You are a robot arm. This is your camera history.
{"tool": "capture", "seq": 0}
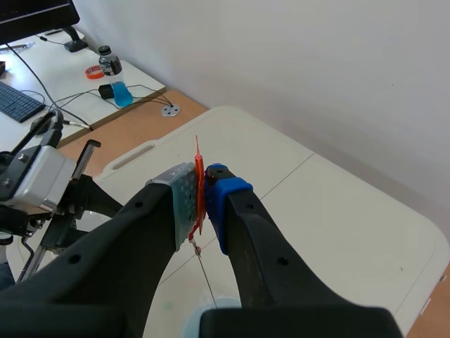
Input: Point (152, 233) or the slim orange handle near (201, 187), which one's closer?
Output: Point (152, 233).
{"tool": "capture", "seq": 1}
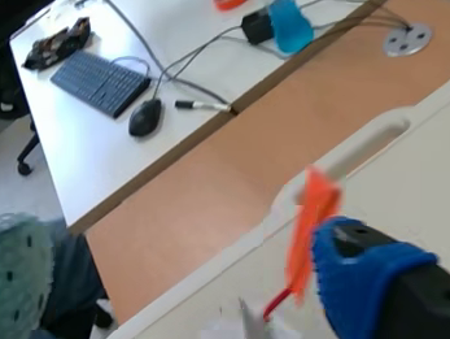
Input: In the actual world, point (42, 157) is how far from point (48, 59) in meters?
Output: 1.390 metres.
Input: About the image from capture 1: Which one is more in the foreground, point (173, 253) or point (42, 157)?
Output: Point (173, 253).
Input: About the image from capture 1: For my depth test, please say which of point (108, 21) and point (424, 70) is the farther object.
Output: Point (108, 21).
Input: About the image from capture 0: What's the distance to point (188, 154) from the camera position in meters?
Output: 0.588 metres.
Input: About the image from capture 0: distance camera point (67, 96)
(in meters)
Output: 1.150 metres.
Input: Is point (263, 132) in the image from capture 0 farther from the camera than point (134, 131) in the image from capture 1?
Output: No.
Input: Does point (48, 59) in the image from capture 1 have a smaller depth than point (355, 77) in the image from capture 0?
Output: No.
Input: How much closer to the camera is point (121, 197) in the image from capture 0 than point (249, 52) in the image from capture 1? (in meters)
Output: 0.468 metres.
